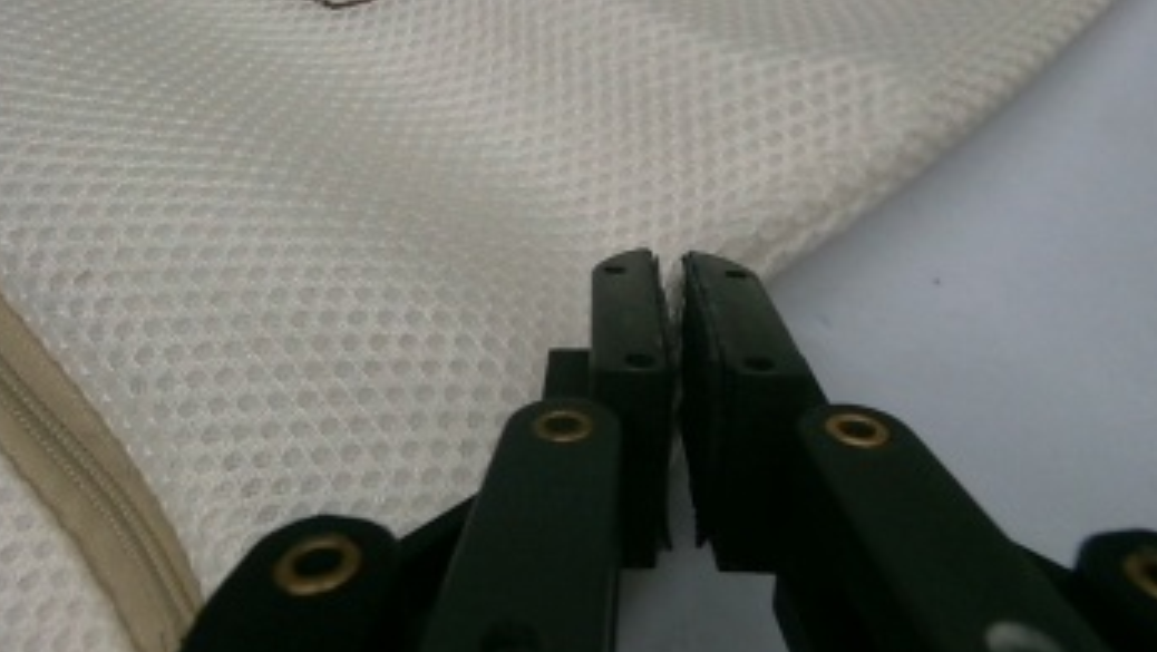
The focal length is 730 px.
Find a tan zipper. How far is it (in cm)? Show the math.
Position in the image: (45, 429)
Opposite edges: (2, 446), (78, 392)
Apparent span = sqrt((78 - 2)^2 + (446 - 392)^2) = 93 px
Actual span ≈ 1.3 cm
Depth = focal length * actual span / apparent span = 730 * 1.3 / 93 = 10.2 cm
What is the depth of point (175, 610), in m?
0.088
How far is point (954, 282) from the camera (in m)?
0.132
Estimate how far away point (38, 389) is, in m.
0.111
